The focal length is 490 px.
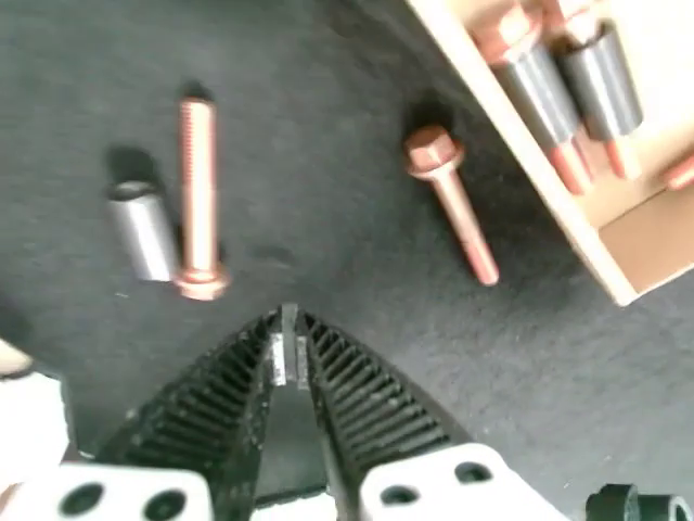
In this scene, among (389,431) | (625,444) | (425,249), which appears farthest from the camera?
(625,444)

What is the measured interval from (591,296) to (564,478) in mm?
120

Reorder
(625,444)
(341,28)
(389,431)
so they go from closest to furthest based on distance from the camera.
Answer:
(389,431), (341,28), (625,444)

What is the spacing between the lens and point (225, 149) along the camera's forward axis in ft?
0.61

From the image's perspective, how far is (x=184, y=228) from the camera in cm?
19.9

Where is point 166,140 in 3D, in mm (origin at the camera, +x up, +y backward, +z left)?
(44, -183, 67)

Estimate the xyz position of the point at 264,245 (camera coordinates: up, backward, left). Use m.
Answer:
(0.006, -0.204, 0.034)

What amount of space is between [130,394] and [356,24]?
0.666ft

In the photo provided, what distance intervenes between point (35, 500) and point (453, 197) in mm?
152

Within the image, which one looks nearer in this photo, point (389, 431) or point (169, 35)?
point (389, 431)

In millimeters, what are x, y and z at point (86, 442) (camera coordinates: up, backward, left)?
(-100, -269, 142)

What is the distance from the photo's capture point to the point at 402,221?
0.20 metres

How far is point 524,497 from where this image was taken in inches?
2.90

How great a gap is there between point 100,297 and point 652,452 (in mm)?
289

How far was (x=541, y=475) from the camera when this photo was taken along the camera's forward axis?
0.27 metres

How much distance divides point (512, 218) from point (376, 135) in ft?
0.21

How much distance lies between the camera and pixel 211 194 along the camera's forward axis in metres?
0.19

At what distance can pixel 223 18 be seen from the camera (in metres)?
0.16

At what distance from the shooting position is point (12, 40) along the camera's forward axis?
0.17 metres

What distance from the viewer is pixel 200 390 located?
9.4cm

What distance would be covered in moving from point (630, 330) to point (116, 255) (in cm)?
22.9

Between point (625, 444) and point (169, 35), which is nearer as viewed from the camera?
point (169, 35)
